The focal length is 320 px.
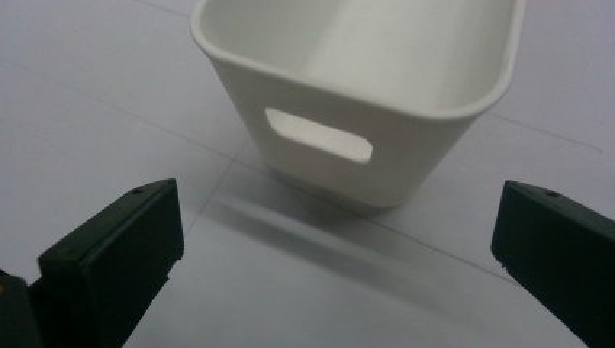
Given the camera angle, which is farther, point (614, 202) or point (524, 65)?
point (524, 65)

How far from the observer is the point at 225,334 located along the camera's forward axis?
0.490ft

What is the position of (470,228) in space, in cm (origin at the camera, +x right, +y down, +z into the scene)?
(8.6, 2.9, 16.6)

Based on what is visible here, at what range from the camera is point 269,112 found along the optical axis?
0.393 feet

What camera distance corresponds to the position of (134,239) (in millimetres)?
68

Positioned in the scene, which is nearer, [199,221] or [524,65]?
[199,221]

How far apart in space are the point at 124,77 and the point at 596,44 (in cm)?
32.6

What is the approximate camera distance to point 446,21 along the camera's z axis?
0.733 ft

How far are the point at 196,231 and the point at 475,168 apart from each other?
0.160 metres

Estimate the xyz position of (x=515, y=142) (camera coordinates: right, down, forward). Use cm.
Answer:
(12.4, -1.8, 18.6)

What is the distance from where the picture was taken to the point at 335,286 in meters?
0.156

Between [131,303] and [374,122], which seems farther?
[374,122]

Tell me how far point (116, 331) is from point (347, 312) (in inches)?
4.36

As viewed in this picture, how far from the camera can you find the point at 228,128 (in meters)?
0.198

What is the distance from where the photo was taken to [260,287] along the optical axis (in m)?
0.158

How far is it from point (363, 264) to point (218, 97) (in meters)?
0.139

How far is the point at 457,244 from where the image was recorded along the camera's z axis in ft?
0.532

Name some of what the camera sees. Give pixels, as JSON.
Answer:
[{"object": "bin", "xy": [363, 87]}]
